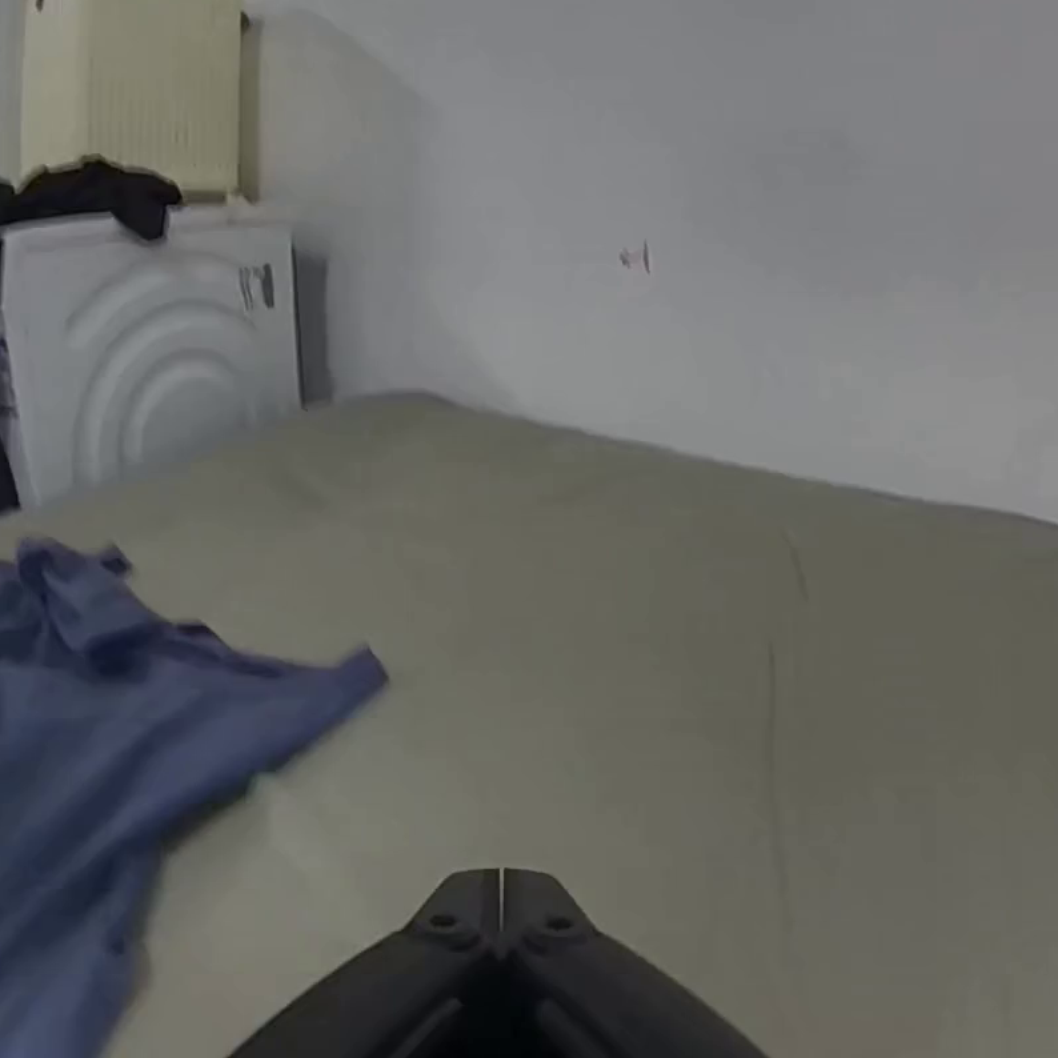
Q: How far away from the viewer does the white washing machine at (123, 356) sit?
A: 0.967 meters
